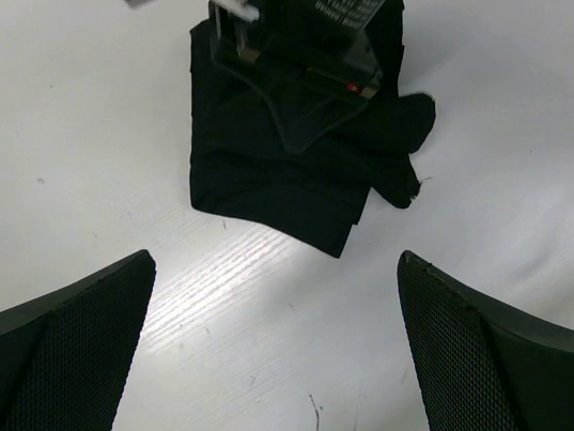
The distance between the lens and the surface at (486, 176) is 416 millimetres.
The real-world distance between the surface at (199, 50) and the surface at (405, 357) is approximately 370 millimetres.
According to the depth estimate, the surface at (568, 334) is 76 millimetres from the camera.
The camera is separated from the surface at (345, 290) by 409 millimetres.
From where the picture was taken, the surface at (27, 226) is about 425 millimetres away.
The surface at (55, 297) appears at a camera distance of 100 millimetres.
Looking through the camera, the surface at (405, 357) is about 402 millimetres away.
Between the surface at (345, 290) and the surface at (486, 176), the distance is 181 millimetres.
